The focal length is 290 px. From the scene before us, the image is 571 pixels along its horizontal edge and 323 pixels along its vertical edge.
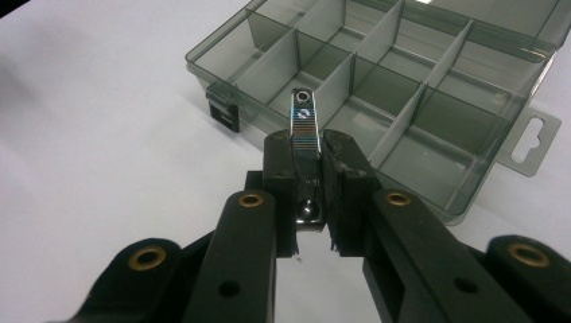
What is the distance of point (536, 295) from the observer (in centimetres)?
5.0

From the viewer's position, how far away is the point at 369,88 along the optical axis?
19.9cm

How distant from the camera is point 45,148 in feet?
0.78

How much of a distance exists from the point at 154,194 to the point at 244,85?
0.10 meters

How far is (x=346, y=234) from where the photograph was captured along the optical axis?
0.269 ft

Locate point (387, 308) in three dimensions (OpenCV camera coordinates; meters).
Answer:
(0.023, 0.033, 0.066)

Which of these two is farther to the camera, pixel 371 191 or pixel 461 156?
pixel 461 156

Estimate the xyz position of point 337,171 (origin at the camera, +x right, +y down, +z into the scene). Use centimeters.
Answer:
(1.5, 0.3, 8.2)

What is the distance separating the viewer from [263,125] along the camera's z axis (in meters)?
0.20

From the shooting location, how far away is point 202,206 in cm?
19.4

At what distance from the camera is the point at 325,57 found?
204 millimetres

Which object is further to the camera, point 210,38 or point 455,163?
point 210,38

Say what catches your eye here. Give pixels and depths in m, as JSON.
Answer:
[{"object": "small metal clip", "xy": [303, 124], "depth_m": 0.105}]

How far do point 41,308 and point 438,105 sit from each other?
26.8 cm

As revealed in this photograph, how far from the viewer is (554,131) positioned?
151 millimetres

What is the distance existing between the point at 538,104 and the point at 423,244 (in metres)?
0.21

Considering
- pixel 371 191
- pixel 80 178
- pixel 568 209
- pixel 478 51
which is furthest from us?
pixel 80 178

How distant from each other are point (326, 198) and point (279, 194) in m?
0.02
